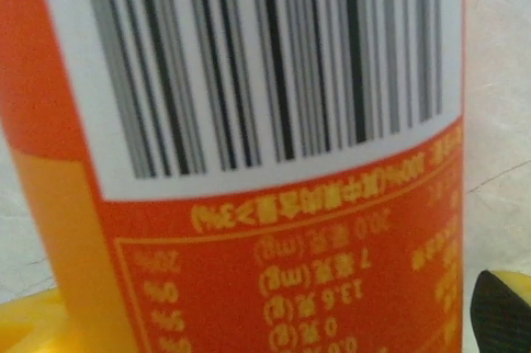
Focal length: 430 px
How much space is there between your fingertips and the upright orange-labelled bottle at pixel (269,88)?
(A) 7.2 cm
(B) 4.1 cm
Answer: A
